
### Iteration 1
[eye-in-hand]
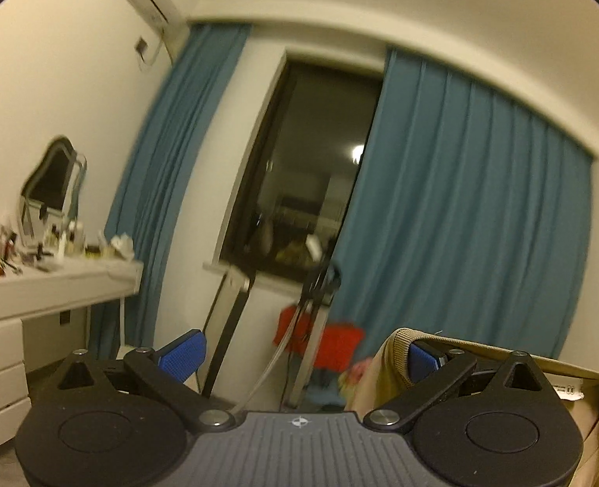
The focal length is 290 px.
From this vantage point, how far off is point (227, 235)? 5.5 feet
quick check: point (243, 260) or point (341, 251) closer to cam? Point (341, 251)
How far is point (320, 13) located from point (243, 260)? 5.2 feet
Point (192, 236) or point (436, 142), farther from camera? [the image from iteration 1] Point (192, 236)

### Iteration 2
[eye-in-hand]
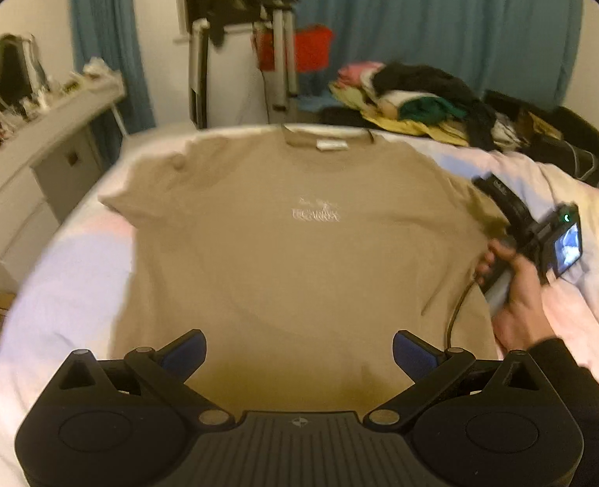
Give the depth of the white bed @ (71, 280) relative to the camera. 1.1 feet
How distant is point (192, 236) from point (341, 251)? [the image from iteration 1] 2.8 feet
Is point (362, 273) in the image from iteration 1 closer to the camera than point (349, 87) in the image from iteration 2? No
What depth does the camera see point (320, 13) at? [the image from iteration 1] 4.5 feet
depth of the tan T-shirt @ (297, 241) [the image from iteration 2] 1.2 feet
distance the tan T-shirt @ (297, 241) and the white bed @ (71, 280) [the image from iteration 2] 1.1 feet
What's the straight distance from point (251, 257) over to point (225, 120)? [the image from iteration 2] 5.0 feet
